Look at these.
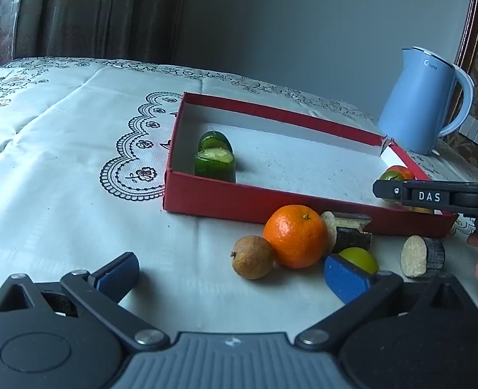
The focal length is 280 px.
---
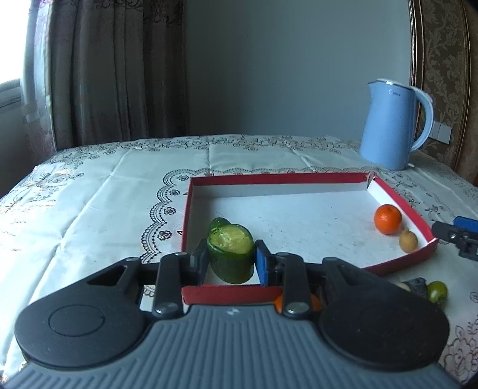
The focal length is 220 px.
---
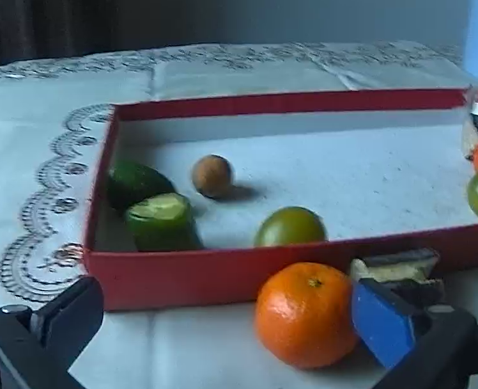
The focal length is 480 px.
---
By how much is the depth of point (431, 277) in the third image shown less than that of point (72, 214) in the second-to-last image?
2.0 inches
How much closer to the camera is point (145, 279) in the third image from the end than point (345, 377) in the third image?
1.1 inches
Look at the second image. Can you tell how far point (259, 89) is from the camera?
43.3 inches
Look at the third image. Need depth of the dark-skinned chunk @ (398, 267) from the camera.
7.5 inches
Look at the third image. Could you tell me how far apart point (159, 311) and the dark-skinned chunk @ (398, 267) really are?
4.2 inches
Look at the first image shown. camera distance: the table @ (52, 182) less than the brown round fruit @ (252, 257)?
Nope
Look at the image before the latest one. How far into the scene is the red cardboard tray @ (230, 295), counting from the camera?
6.4 inches
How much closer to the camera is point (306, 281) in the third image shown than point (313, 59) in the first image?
35.8 inches
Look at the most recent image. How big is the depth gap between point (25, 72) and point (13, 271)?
12.8 inches
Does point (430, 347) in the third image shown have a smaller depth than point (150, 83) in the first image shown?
Yep
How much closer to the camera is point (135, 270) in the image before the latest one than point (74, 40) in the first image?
21.7 inches
